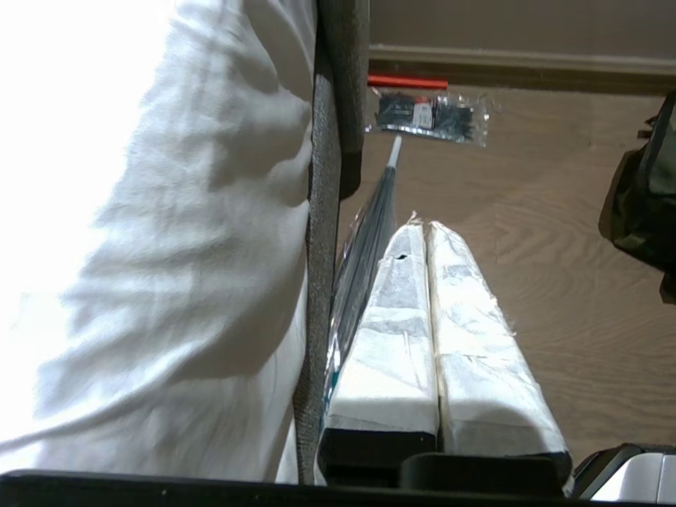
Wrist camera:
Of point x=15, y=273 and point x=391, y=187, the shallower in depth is point x=15, y=273.
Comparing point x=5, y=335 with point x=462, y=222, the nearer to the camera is point x=5, y=335.
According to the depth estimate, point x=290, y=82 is 339 mm from the camera.
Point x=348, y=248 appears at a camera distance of 717 mm.
